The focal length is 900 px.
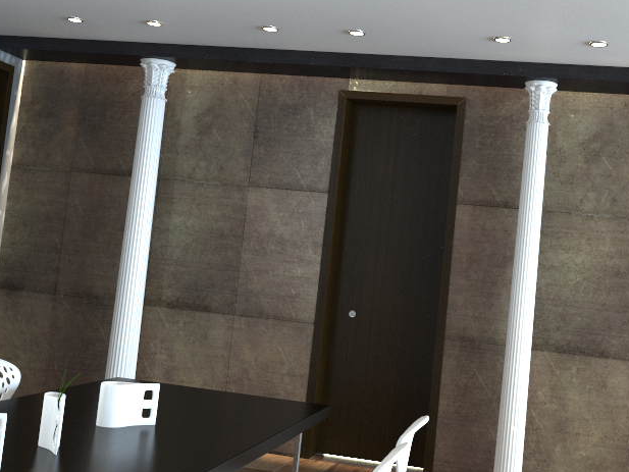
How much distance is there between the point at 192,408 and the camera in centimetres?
423

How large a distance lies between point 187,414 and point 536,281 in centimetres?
330

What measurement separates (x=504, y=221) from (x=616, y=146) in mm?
973

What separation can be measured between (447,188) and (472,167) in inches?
13.5

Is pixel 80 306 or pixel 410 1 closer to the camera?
pixel 410 1

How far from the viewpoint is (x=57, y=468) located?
289cm

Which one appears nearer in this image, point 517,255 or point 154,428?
point 154,428

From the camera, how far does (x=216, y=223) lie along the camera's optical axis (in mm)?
7143

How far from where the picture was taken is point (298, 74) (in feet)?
22.9

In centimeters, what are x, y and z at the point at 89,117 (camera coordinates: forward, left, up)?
(747, 184, 97)

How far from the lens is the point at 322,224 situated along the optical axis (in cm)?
693

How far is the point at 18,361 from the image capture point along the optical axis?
295 inches

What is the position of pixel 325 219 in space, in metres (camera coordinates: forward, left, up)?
(6.92, -0.09, 0.13)

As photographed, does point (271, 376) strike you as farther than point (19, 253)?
No

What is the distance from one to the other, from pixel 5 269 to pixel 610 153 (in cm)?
488

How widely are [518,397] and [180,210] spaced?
2.97 metres

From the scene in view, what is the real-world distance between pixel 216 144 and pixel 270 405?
3.13 m

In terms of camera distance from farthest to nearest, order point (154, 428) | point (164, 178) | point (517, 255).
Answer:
1. point (164, 178)
2. point (517, 255)
3. point (154, 428)

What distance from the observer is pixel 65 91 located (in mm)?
7542

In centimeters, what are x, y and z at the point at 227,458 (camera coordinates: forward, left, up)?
(325, 30, -78)

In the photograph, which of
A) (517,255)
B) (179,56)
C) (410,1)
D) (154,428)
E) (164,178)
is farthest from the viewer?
(164,178)

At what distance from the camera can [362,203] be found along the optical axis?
7.10 metres

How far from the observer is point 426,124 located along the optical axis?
7009mm
